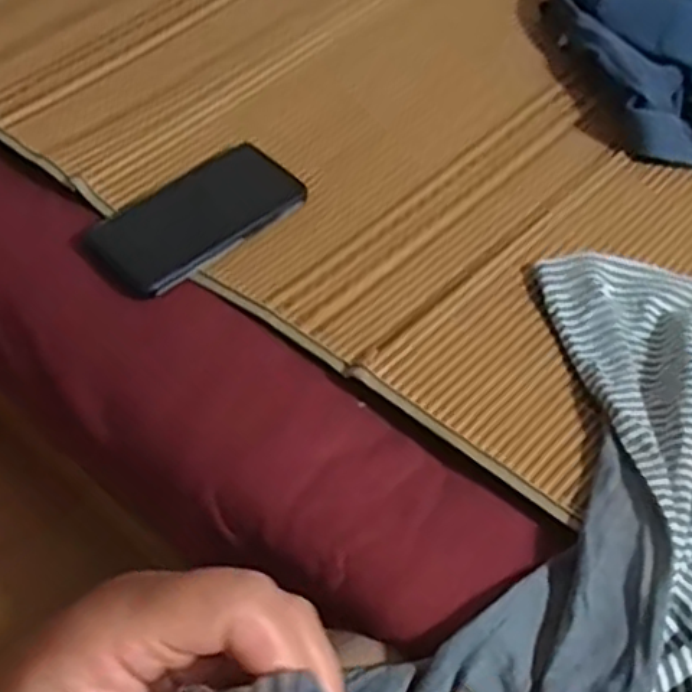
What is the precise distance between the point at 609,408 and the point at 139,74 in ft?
1.587

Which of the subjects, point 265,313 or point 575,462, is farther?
point 265,313

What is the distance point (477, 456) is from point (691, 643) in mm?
165

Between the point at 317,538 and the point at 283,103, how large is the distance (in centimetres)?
40.4

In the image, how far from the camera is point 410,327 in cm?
58.1

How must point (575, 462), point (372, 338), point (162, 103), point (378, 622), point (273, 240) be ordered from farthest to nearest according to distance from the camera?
1. point (162, 103)
2. point (273, 240)
3. point (372, 338)
4. point (575, 462)
5. point (378, 622)

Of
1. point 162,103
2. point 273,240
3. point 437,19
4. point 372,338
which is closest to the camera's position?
point 372,338

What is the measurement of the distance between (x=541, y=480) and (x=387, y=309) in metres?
0.164

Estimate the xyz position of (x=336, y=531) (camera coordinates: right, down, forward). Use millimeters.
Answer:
(-6, 114, 500)

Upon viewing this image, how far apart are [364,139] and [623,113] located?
205mm

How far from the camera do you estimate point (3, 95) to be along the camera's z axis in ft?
2.437

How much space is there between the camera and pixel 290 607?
0.243m

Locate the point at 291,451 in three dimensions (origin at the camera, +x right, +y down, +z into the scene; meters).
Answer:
(-0.035, 0.070, 0.540)

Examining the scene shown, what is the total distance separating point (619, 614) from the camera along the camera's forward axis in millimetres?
437

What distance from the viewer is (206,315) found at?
600 mm

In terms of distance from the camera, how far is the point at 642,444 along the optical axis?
0.505 meters

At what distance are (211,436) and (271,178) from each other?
227 mm

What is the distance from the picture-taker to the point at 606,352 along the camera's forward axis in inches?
22.47

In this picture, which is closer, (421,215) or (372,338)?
(372,338)

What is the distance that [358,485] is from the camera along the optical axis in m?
0.522

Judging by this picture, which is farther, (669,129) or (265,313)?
(669,129)

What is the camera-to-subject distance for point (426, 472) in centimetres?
52.5

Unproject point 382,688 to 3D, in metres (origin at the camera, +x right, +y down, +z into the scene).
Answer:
(0.021, 0.188, 0.435)
